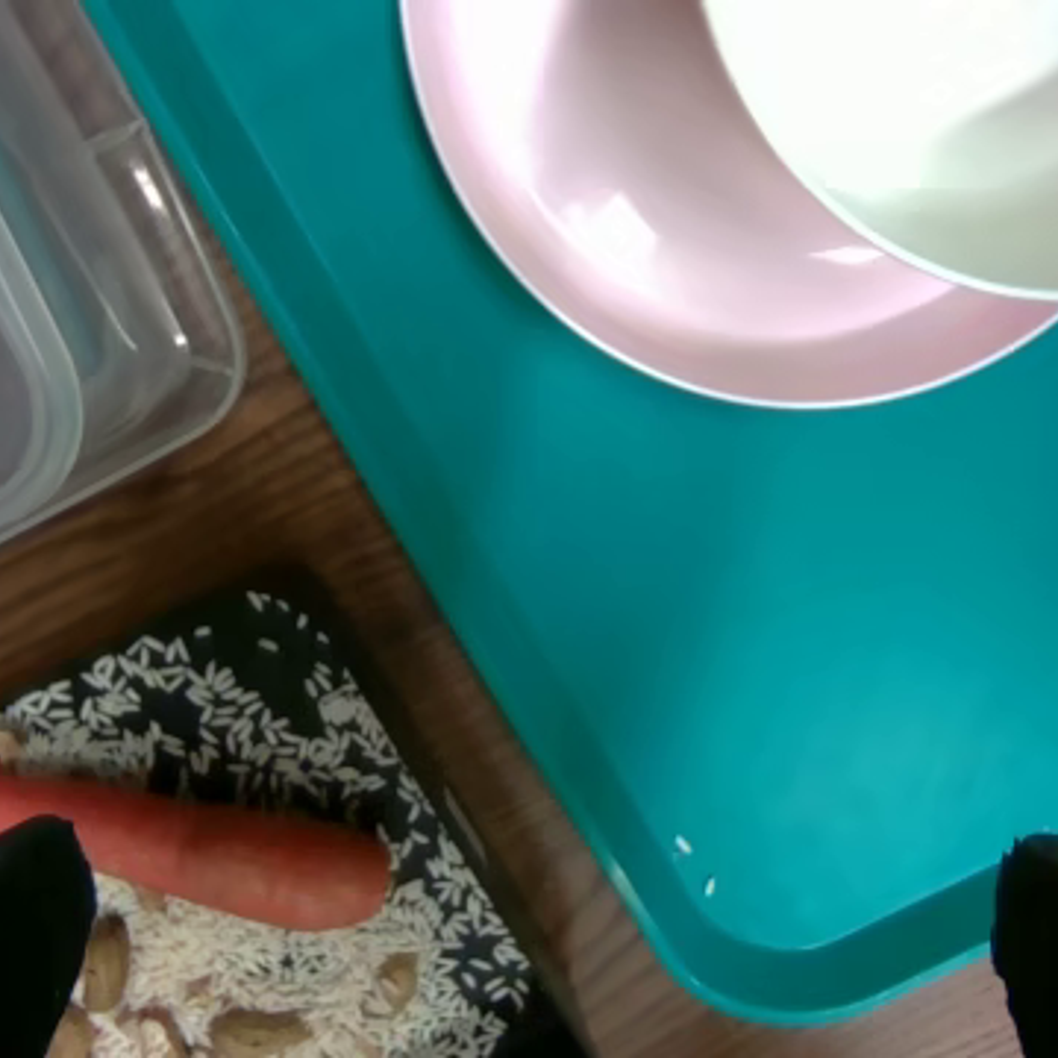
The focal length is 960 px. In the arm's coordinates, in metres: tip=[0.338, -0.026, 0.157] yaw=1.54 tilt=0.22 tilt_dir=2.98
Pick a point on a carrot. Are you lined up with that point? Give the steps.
Carrot: at (292, 871)
Spot straight below the gripper: (526, 515)
Gap right in the picture ≈ -0.059 m
Gap up in the picture ≈ -0.089 m
Picture right, in the arm's axes = (cos(yaw), sin(yaw)) = (cos(1.54), sin(1.54)) = (0.031, 1.000)
Picture up, in the arm's axes = (-sin(yaw), cos(yaw)) = (-1.000, 0.031)
Move = gap right × picture right + gap up × picture up = -0.059 × (0.031, 1.000) + (-0.089) × (-1.000, 0.031) = (0.087, -0.062) m
New position = tip + move = (0.338, -0.026) + (0.087, -0.062) = (0.425, -0.088) m
Length of the move = √(0.087² + (-0.062)²) = 0.107 m
Lined up (within 0.02 m)? 0.107 ≥ 0.02, so no
